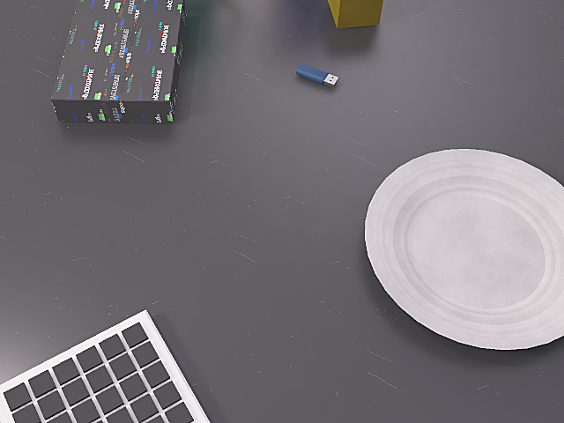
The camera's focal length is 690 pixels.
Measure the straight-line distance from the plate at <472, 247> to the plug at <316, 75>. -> around 0.246 metres
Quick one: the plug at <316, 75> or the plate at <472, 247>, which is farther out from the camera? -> the plug
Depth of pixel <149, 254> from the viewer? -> around 0.602 metres
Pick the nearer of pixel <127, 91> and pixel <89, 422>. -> pixel <89, 422>
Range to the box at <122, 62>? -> around 0.695 metres
